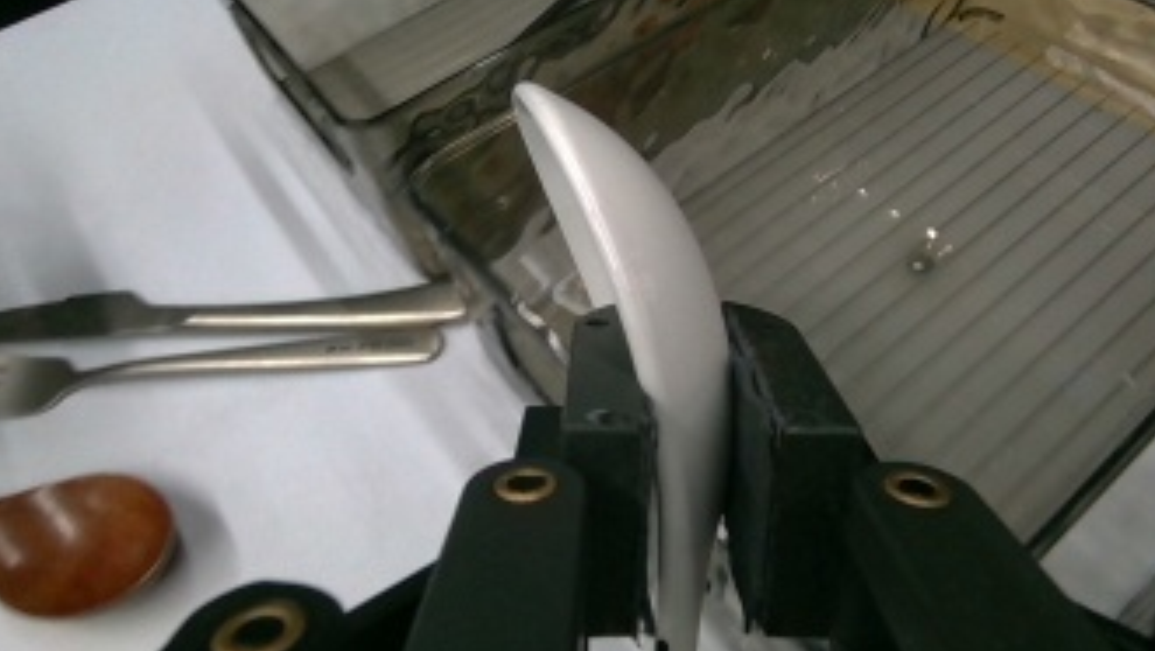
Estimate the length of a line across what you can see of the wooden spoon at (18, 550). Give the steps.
Actual size ≈ 3.4 cm
Endpoints: (16, 496), (22, 612)
Size in pixels = √((22 − 16)² + (612 − 496)²) = 116 px
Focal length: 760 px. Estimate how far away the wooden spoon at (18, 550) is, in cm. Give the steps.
Distance from the camera = focal length × actual size / size in pixels = 760 × 3.4 / 116 = 22.3 cm
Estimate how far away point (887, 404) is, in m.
0.224
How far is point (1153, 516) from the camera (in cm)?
19.8
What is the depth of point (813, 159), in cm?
28.1
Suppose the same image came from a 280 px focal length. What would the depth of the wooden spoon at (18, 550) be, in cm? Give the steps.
Distance from the camera = focal length × actual size / size in pixels = 280 × 3.4 / 116 = 8.2 cm
